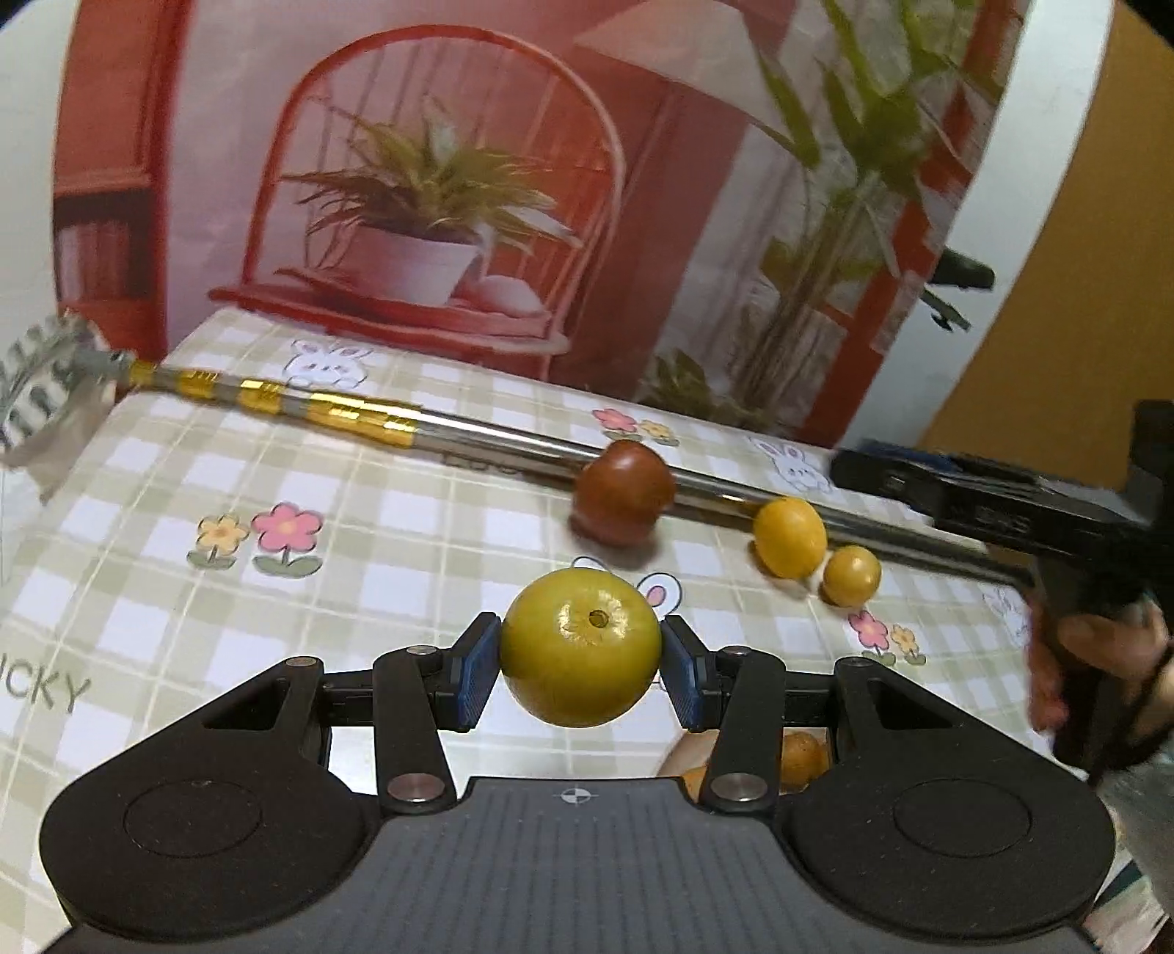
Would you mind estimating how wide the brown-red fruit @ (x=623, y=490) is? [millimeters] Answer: I'd say 54 millimeters.
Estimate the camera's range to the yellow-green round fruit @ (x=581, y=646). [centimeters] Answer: Somewhere near 12.4 centimeters.
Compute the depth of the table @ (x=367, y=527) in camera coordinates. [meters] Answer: Somewhere near 0.297 meters.
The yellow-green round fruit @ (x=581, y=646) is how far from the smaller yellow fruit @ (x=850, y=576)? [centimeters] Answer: Somewhere around 30.2 centimeters.
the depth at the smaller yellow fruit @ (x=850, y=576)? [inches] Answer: I'd estimate 14.0 inches.
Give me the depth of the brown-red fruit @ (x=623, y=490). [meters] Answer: I'd say 0.319 meters.
